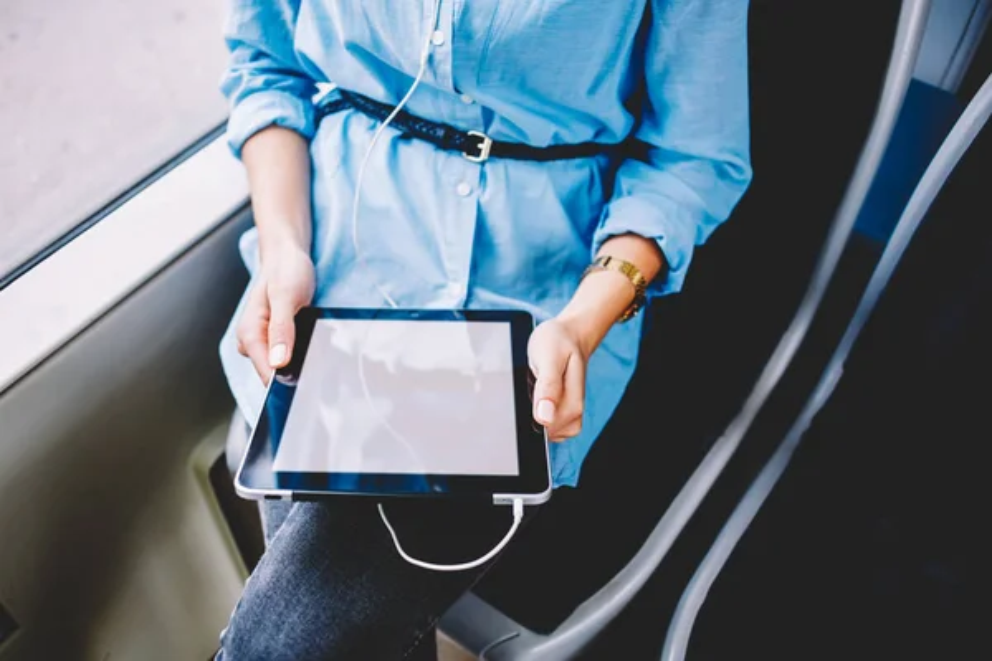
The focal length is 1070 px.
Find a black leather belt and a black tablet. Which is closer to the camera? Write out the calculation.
Black leather belt: pixel (457, 136), depth ~ 85.5 cm
Black tablet: pixel (400, 410), depth ~ 73.7 cm
Depths: 73.7 < 85.5
Answer: black tablet
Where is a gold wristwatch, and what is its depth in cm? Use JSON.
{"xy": [625, 273], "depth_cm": 81.8}
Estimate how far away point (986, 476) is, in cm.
85.9
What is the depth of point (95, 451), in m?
0.943
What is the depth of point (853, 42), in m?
0.852
